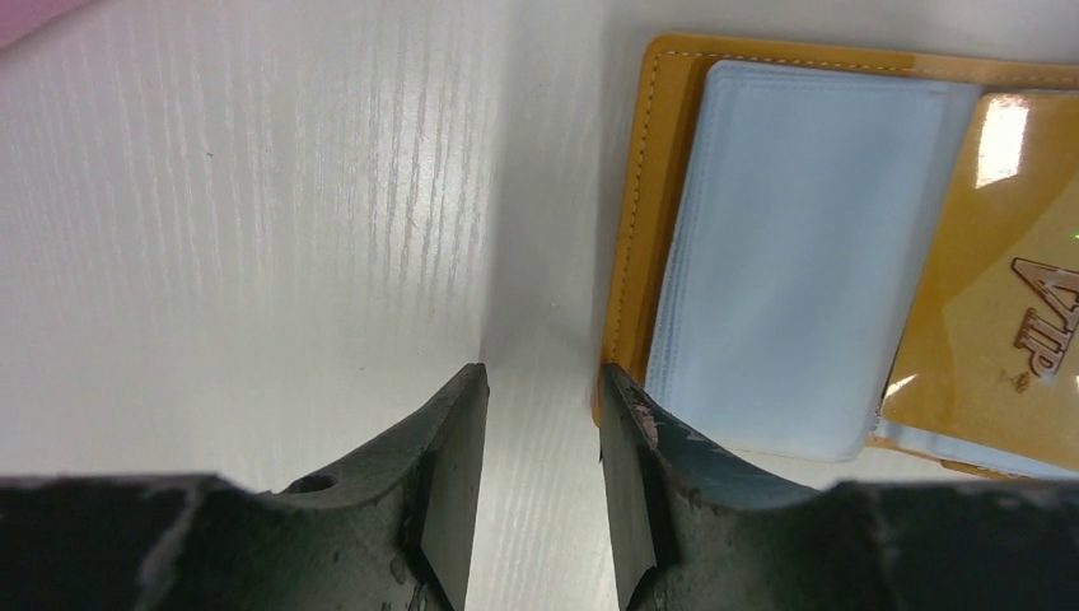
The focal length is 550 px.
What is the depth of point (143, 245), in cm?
14.5
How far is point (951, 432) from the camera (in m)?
0.146
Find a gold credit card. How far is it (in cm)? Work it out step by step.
Pixel: (1005, 306)
Edge pixels: (980, 101), (980, 447)
Size in the image = 447 - 101 = 346 px
Physical size: about 8.8 cm
Distance = focal length * physical size / size in the image = 550 * 8.8 / 346 = 14.0 cm
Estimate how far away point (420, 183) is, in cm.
13.7
